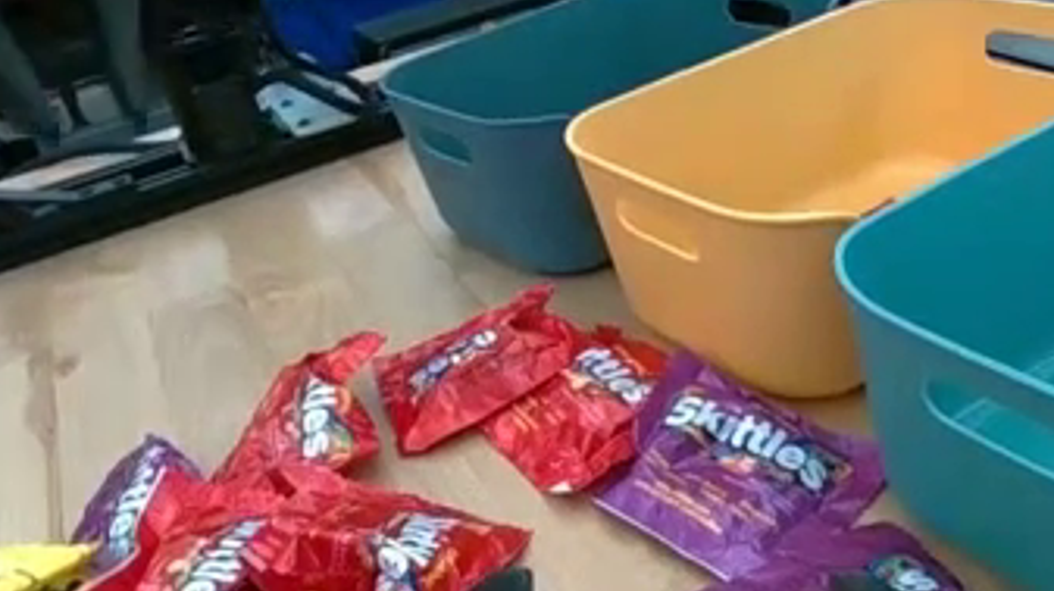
Of the red candy packet at 455,376 and the orange bin at 749,154, the shallower in depth is the red candy packet.
In real life, the red candy packet at 455,376 is about 3 inches long.
